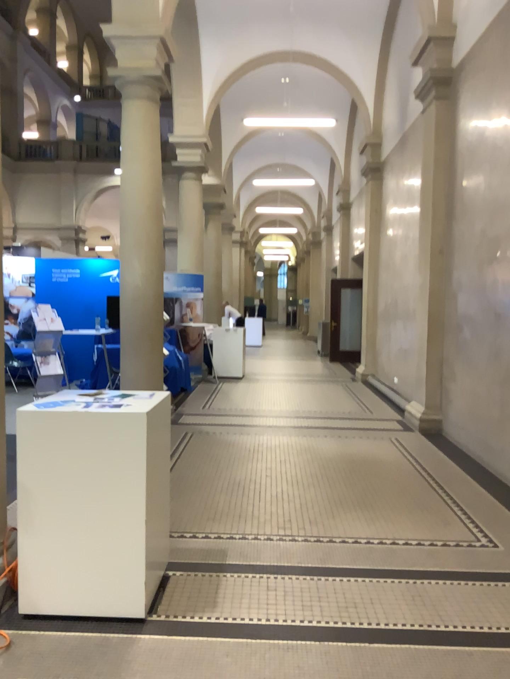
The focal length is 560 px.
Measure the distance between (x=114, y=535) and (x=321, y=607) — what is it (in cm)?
107

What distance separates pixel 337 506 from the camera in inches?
162

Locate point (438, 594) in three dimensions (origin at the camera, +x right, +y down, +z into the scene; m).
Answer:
(0.96, 1.36, 2.93)

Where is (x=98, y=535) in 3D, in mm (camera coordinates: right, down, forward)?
(-720, 944, 2607)

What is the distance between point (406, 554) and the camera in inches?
133

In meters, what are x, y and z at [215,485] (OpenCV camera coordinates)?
(-0.31, 1.23, 4.53)

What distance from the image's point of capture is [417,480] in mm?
4723

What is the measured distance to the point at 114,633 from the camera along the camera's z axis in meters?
2.50

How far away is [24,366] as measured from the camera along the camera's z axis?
3094 millimetres

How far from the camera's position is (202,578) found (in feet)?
9.92

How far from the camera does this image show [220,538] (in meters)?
3.56

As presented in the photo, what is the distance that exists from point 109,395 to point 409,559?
1988mm

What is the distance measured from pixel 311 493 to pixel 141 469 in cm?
213

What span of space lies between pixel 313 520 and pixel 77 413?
201 centimetres

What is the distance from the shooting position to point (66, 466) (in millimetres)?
2596

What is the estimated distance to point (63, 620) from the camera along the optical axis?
260cm
